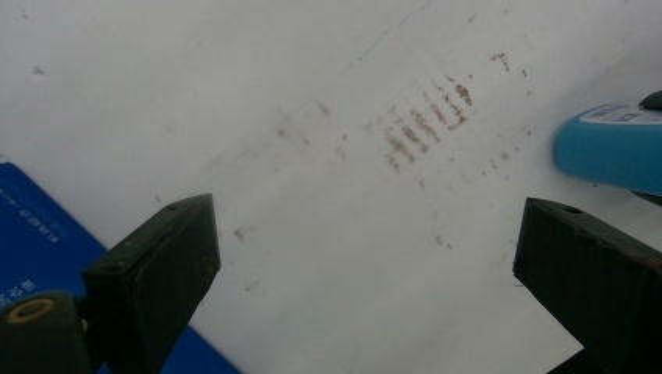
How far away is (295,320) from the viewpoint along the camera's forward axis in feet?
0.825

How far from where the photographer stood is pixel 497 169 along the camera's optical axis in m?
0.242

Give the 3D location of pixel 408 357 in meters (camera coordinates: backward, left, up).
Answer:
(-0.267, -0.061, -0.135)

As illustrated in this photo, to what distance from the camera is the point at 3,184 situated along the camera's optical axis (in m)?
0.195

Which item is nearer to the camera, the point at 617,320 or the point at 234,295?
the point at 617,320

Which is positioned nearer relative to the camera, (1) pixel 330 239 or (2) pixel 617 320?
(2) pixel 617 320

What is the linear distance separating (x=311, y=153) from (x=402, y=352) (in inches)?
6.79

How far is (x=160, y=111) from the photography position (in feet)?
0.696

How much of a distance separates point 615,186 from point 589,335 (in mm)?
174

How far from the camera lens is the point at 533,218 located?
0.089m

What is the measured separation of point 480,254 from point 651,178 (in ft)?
0.369

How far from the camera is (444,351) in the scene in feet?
0.881

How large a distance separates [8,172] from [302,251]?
18.7cm

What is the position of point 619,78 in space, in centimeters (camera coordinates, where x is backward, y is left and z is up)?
(-23.6, -20.2, 7.7)

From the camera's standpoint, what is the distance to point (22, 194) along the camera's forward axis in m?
0.201

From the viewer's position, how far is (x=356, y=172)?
0.232 meters

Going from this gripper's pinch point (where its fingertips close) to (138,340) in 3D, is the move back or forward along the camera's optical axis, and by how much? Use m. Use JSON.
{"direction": "back", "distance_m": 0.052}

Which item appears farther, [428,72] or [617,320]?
[428,72]

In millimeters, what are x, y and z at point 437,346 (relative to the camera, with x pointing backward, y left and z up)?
(-267, -85, -126)

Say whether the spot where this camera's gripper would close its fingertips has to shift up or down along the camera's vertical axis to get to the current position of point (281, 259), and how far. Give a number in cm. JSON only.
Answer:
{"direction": "down", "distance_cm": 4.4}

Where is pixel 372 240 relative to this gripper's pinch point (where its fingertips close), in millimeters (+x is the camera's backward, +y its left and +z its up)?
(-131, -20, -31)

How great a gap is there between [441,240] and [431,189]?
0.040 meters

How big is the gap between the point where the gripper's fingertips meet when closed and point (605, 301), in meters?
0.066

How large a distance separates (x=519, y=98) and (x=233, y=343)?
0.269 metres

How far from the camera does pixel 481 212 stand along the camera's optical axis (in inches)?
9.76
